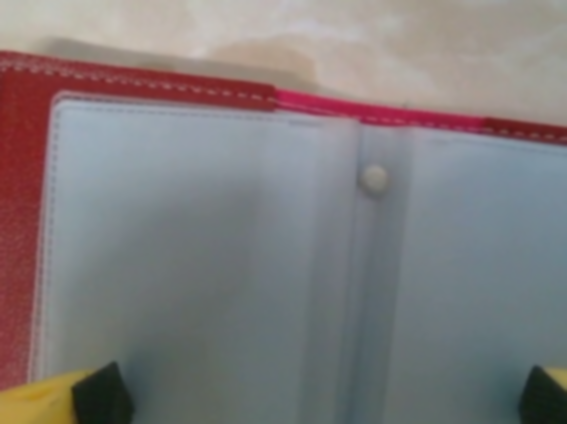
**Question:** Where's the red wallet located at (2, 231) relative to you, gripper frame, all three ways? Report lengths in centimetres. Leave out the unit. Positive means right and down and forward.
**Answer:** -6.7, -2.5, 2.0

